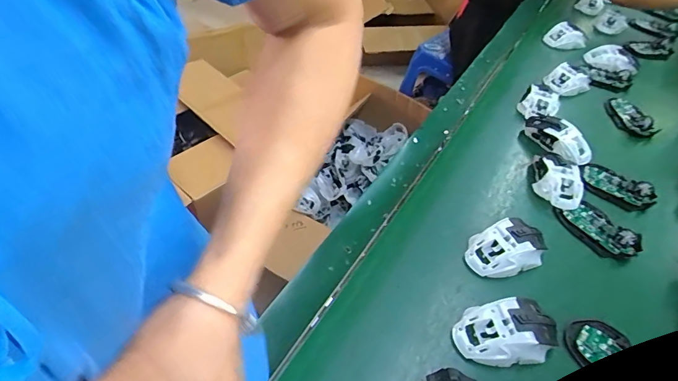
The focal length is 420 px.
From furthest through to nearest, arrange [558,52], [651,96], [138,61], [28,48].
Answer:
[558,52] > [651,96] > [138,61] > [28,48]

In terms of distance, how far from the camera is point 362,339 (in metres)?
0.46

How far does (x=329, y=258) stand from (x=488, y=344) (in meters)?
0.20

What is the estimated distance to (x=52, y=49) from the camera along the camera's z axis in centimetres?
11.3

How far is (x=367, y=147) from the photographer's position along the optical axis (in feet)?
3.51

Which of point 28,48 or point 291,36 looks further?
point 291,36

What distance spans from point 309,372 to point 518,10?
0.96 m

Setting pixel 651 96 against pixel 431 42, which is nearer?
pixel 651 96

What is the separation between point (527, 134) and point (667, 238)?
0.25 m

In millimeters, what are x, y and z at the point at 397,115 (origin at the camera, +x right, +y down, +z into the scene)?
(151, -193, 1086)

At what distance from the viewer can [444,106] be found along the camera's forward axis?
2.538 ft

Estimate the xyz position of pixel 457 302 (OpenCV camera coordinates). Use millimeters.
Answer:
(140, 132, 495)

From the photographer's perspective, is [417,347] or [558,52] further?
[558,52]

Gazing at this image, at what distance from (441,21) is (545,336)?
185.0 cm

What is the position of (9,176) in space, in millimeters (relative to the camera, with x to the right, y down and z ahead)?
(-89, -4, 113)

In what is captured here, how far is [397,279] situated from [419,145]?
0.833 feet

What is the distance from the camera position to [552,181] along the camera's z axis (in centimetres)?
60.6

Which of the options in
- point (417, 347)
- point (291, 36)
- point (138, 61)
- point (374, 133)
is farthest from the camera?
point (374, 133)

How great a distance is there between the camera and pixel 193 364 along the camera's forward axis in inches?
8.61

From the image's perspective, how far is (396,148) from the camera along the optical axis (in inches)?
43.11

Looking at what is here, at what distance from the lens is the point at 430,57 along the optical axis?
1465 mm

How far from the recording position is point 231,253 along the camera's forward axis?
0.24 m

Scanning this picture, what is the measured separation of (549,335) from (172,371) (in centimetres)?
39.6
